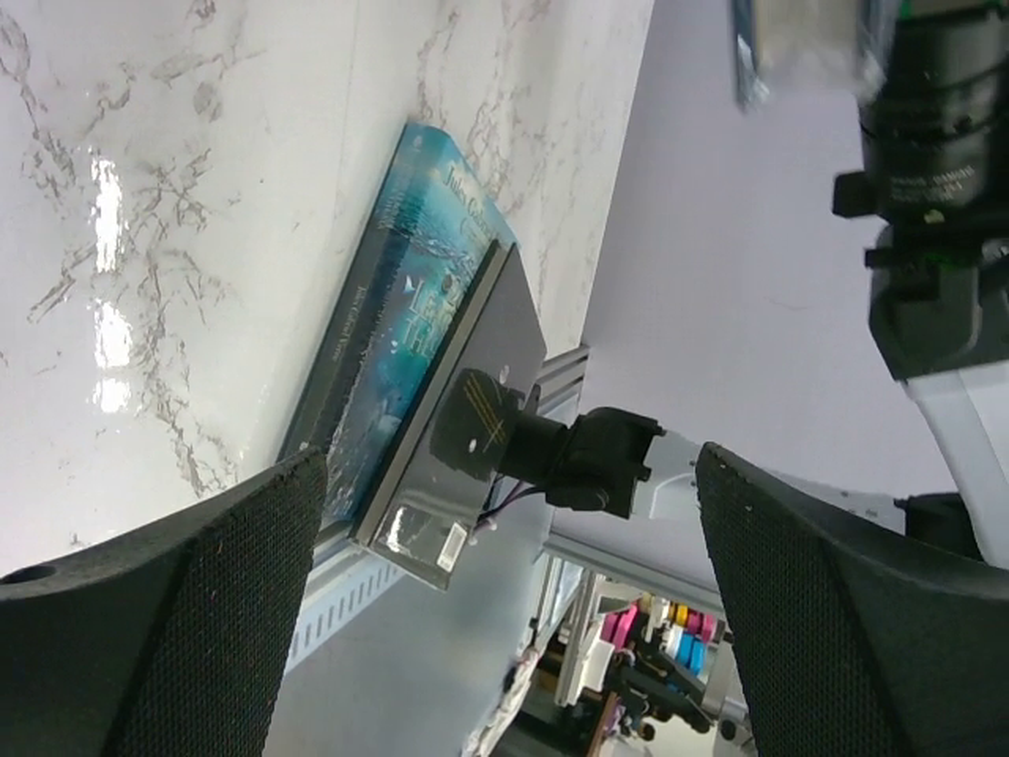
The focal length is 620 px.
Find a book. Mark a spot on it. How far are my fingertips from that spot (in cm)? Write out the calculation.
Where the fingertips would meet: at (506, 458), depth: about 14.9 cm
Book: at (432, 227), depth: about 34.3 cm
Ahead = object depth - fingertip depth = 34.3 - 14.9 = 19.4 cm
Right of the fingertips: about -4.3 cm
Down from the fingertips: about -10.4 cm
Straight-line distance = sqrt(ahead^2 + right^2 + down^2) = sqrt(19.4^2 + (-4.3)^2 + (-10.4)^2) = 22.4 cm
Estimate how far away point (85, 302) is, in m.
0.205
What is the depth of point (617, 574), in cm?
87.4
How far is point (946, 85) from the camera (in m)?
0.229
